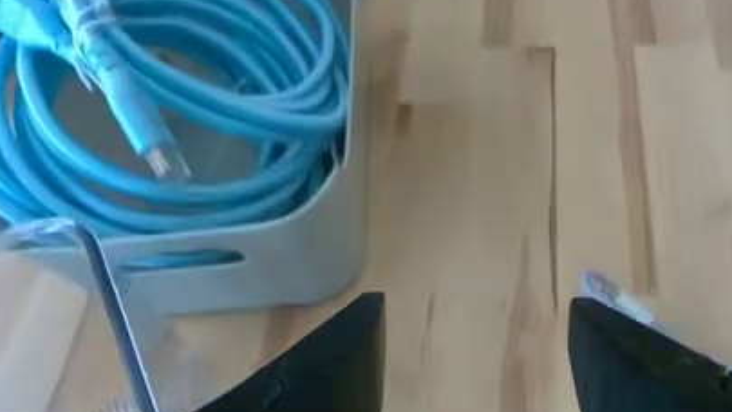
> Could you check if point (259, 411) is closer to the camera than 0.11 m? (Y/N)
Y
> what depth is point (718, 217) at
0.253 m
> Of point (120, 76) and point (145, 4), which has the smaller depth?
point (120, 76)
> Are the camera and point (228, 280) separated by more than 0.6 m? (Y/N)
N
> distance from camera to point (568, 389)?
0.229 m
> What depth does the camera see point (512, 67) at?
0.328 m
